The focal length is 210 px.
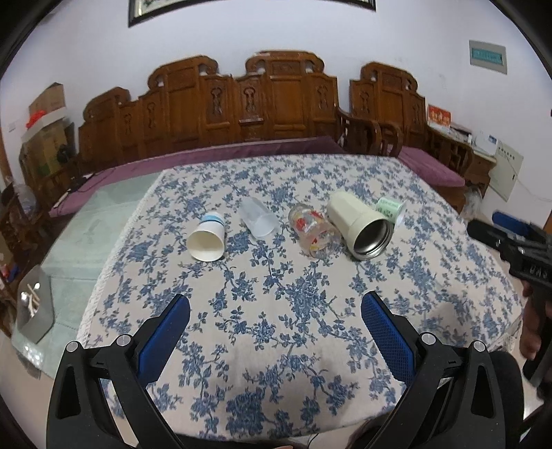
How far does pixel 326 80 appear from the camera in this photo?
3.724 ft

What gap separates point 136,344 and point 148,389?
0.247 meters

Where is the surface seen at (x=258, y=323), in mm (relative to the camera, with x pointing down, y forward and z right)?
(129, 289, -25)

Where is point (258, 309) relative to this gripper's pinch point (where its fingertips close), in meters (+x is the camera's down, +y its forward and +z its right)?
(0.079, 0.177, -0.025)

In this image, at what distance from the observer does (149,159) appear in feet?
4.050

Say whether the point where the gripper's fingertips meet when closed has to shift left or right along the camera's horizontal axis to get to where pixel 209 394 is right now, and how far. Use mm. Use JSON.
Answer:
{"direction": "left", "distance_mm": 85}

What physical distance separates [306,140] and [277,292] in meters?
1.202

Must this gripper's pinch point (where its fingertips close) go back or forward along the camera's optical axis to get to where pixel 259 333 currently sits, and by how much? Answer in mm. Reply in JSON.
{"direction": "forward", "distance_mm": 147}

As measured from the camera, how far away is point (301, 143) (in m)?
1.218

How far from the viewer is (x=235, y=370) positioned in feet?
0.771

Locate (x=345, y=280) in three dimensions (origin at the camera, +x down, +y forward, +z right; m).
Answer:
(0.079, 0.343, 0.120)

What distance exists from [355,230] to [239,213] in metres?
0.239

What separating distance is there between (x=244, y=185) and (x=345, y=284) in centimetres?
40.6

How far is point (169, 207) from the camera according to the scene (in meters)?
0.530

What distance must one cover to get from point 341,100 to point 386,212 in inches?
48.72

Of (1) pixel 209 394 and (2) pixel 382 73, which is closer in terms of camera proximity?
(1) pixel 209 394

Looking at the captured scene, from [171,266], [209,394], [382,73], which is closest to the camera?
[209,394]

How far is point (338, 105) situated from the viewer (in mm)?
1223

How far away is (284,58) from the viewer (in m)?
1.039

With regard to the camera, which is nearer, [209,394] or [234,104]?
[209,394]

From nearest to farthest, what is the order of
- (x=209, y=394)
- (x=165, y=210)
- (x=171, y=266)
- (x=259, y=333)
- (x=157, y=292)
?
(x=209, y=394) → (x=259, y=333) → (x=157, y=292) → (x=171, y=266) → (x=165, y=210)

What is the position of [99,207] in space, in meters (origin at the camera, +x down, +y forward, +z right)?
(-0.100, 0.577, -0.650)

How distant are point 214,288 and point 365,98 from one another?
156.6 cm

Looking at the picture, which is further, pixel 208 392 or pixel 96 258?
pixel 96 258

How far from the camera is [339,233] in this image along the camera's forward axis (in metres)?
0.387

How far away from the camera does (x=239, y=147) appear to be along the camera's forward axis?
1.186 m

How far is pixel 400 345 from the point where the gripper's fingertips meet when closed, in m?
0.082
